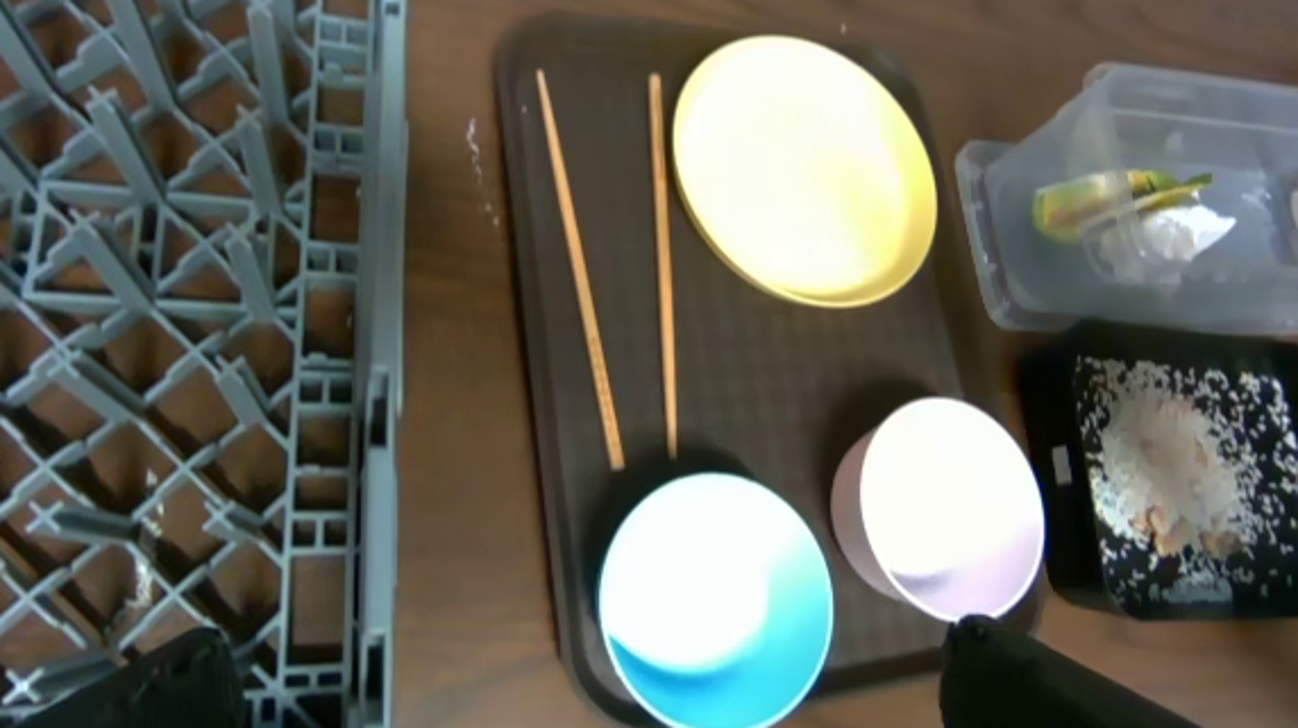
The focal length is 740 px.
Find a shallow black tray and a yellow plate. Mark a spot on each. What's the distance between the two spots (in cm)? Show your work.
Shallow black tray: at (795, 375), depth ≈ 43.8 cm
Yellow plate: at (806, 178), depth ≈ 47.1 cm
Gap in the image plane ≈ 12.9 cm
Depth gap = 47.1 − 43.8 = 3.3 cm
Total distance = √(gap in the image plane² + depth gap²) = √(12.9² + 3.3²) = 13.3 cm
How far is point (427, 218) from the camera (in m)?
0.40
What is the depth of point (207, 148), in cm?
35.5
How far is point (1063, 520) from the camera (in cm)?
45.0
